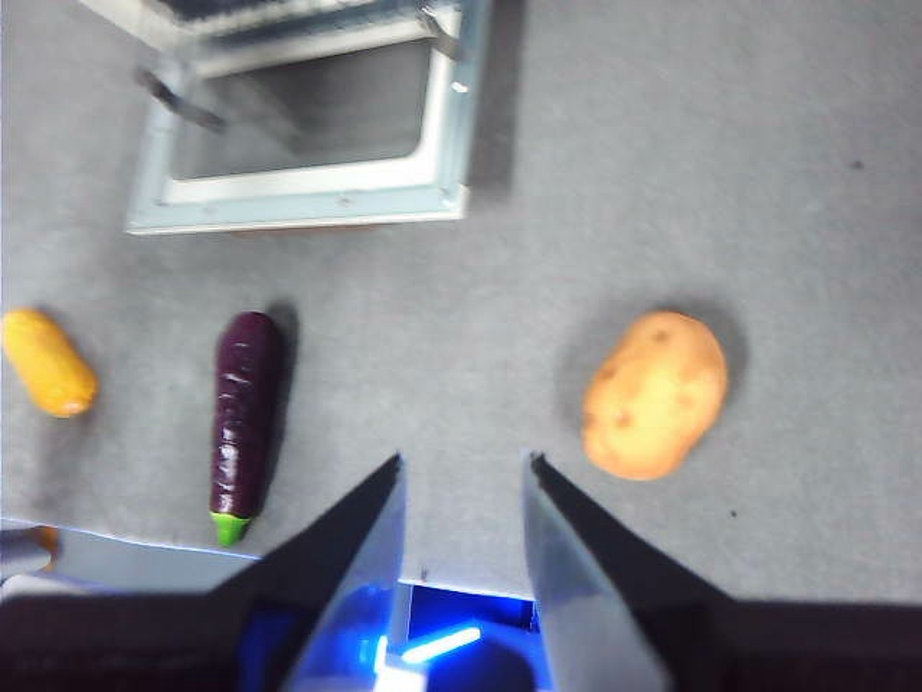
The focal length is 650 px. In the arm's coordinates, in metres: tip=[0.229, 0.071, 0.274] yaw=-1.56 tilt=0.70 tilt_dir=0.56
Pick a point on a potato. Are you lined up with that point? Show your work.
Potato: pixel (656, 394)
Spot straight below the gripper: (645, 481)
Error right in the picture ≈ 0.010 m
Error up in the picture ≈ 0.043 m
Picture right, in the arm's axes = (cos(yaw), sin(yaw)) = (cos(-1.56), sin(-1.56)) = (0.011, -1.000)
Picture up, in the arm's axes = (-sin(yaw), cos(yaw)) = (1.000, 0.011)
Move = error right × picture right + error up × picture up = 0.010 × (0.011, -1.000) + 0.043 × (1.000, 0.011) = (0.043, -0.010) m
Target = tip + move = (0.229, 0.071) + (0.043, -0.010) = (0.272, 0.061) m
Distance to move = √(0.043² + (-0.010)²) = 0.044 m
Lined up (within 0.02 m)? 0.044 ≥ 0.02, so no
